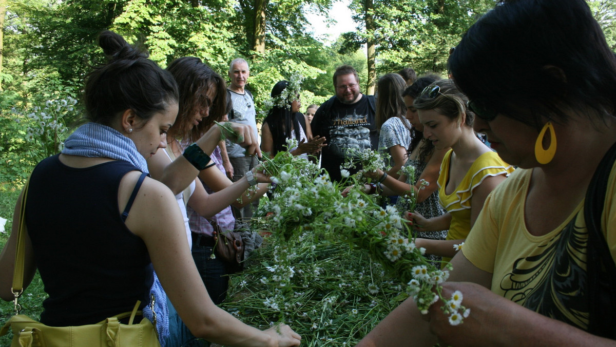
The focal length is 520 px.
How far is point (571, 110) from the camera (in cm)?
89.3
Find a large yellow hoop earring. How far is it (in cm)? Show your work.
Pixel: (539, 145)
Opposite edges: (542, 163), (549, 121)
Span in the image = √((549 − 542)² + (163 − 121)²) = 43 px
True span ≈ 7.5 cm
Depth = focal length × true span ÷ span in the image = 520 × 7.5 ÷ 43 = 90.7 cm
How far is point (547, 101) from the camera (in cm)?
89.6
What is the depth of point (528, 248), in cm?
98.1
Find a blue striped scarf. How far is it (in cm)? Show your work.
Pixel: (103, 145)
Opposite edges: (68, 136), (145, 158)
Span in the image = √((145 − 68)² + (158 − 136)²) = 80 px
True span ≈ 18.8 cm
Depth = focal length × true span ÷ span in the image = 520 × 18.8 ÷ 80 = 122.2 cm
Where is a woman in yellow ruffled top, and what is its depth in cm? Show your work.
Pixel: (456, 167)
Opposite edges: (450, 80), (455, 253)
Span in the image = √((455 − 450)² + (253 − 80)²) = 173 px
True span ≈ 58.0 cm
Depth = focal length × true span ÷ span in the image = 520 × 58.0 ÷ 173 = 174.3 cm
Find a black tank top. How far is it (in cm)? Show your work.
Pixel: (85, 243)
Opposite edges: (56, 155), (102, 319)
Span in the image = √((102 − 56)² + (319 − 155)²) = 170 px
True span ≈ 38.3 cm
Depth = focal length × true span ÷ span in the image = 520 × 38.3 ÷ 170 = 117.2 cm
